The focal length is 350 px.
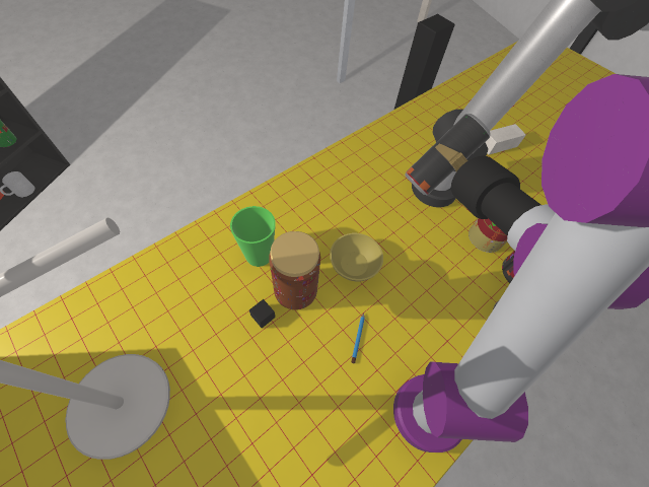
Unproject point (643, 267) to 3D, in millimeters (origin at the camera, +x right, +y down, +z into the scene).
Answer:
(207, 15, 227)

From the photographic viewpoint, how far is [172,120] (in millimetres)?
2120

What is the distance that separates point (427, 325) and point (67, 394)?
0.55 metres

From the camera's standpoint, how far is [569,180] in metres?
0.22

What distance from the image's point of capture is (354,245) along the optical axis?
0.71m

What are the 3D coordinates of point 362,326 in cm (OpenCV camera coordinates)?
(6.9, 14.9, 63.0)

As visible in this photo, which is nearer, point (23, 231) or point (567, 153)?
point (567, 153)

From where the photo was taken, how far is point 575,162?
21.5 centimetres

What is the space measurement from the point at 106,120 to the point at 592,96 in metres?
2.47

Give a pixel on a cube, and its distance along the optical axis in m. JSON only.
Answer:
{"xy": [262, 314], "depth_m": 0.605}

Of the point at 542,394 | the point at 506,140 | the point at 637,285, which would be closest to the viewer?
the point at 637,285

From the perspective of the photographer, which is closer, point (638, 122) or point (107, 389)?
point (638, 122)

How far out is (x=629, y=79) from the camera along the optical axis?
0.594 ft

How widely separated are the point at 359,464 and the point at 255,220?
43.6 cm

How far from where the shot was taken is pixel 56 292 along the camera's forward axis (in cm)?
152.9

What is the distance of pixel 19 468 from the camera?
499mm

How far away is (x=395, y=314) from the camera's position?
653mm

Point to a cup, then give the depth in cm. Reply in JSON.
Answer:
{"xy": [254, 229], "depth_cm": 67.2}

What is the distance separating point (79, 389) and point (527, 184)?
0.95 metres

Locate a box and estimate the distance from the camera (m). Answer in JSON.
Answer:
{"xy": [504, 138], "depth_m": 0.859}

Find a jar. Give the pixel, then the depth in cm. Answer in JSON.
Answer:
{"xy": [295, 269], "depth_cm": 51.7}
